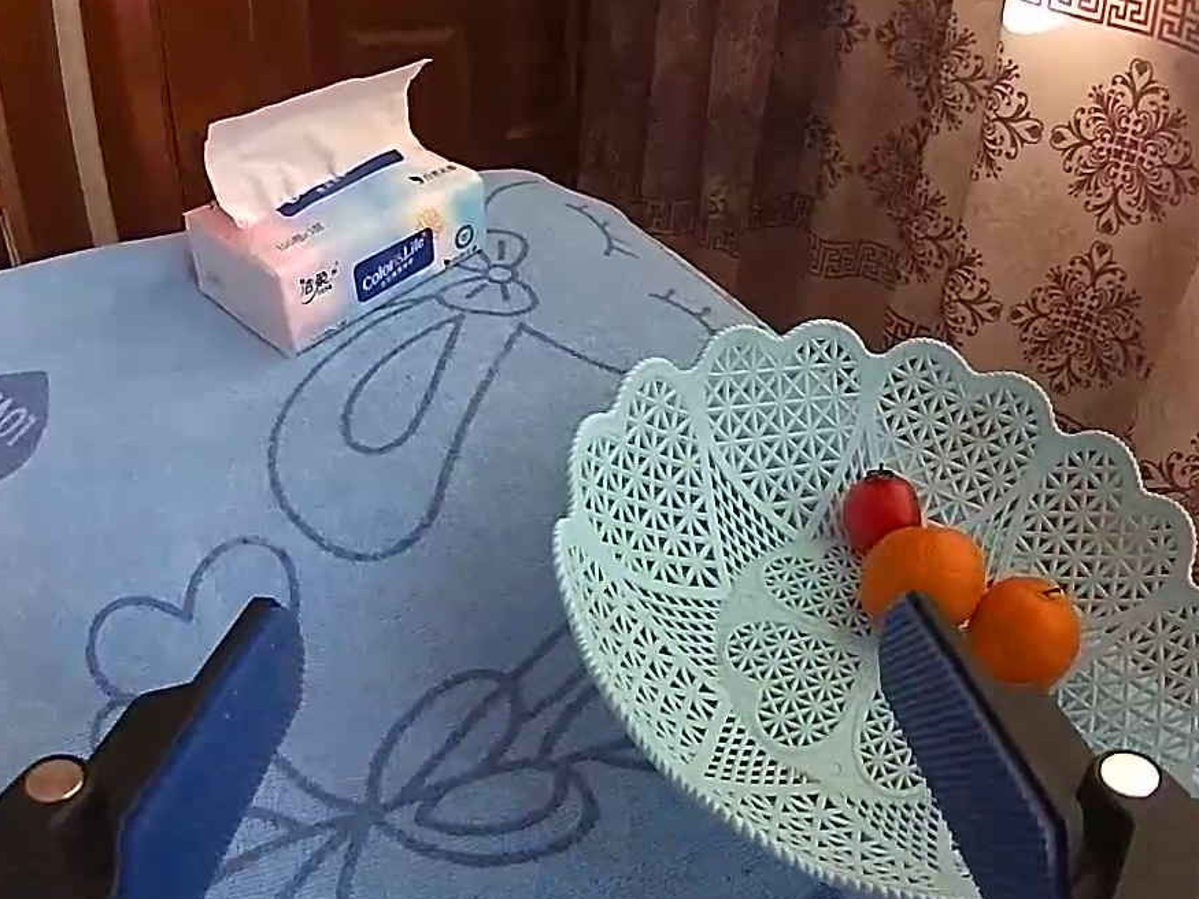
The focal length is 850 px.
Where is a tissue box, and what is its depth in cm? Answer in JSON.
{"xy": [389, 222], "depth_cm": 37.8}
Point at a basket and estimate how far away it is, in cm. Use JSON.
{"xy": [702, 557], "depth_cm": 27.1}
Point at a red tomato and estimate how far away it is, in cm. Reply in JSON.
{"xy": [876, 507], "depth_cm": 27.3}
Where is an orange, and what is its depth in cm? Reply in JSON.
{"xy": [1021, 636], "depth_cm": 22.2}
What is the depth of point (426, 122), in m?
1.277
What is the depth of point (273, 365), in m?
0.354
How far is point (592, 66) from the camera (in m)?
1.096
